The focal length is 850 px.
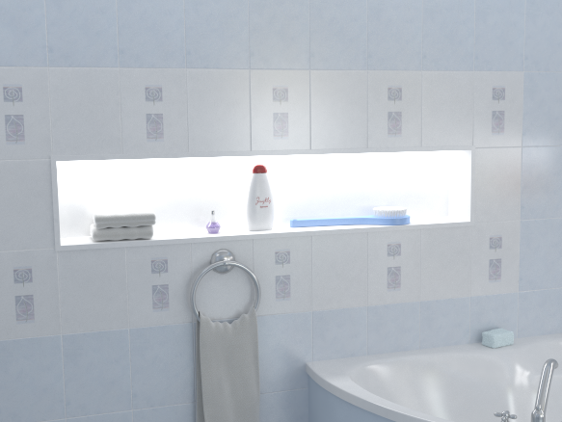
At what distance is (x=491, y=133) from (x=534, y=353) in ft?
3.29

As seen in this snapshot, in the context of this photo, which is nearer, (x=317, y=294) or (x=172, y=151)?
(x=172, y=151)

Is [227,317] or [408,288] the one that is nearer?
[227,317]

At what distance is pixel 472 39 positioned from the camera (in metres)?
3.68

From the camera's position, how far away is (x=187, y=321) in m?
3.42

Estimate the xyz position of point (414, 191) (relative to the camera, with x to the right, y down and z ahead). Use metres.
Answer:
(0.61, -0.09, 3.88)

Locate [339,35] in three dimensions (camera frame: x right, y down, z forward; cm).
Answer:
(24, -72, 349)

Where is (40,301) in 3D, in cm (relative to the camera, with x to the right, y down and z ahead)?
(-90, 34, 324)

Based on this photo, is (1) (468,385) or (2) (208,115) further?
(1) (468,385)

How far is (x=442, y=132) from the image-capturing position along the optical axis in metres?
3.68

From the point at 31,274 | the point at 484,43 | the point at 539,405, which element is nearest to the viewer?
the point at 539,405

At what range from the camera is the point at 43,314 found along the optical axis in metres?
3.25

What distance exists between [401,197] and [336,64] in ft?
2.39

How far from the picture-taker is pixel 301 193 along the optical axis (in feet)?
12.2

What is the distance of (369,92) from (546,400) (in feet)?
4.80

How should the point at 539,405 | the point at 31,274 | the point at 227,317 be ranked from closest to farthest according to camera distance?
the point at 539,405 < the point at 31,274 < the point at 227,317

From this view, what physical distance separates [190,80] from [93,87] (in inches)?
14.3

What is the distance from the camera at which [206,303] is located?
135 inches

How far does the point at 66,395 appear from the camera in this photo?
3.30 m

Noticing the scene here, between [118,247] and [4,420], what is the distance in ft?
2.54

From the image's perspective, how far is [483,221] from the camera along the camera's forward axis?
149 inches

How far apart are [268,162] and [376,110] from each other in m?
0.51

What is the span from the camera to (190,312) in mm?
3420
